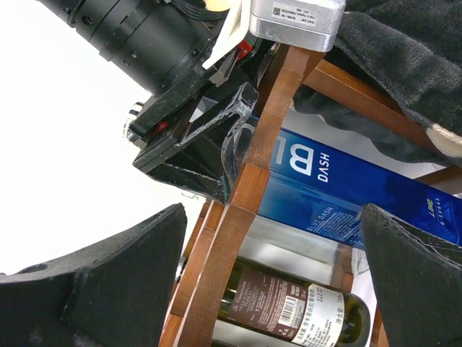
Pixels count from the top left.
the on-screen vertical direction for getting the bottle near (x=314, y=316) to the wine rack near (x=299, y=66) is up
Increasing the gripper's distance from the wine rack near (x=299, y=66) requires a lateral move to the left.
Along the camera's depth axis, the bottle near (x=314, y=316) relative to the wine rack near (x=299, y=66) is farther.
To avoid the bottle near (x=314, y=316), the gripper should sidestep left.
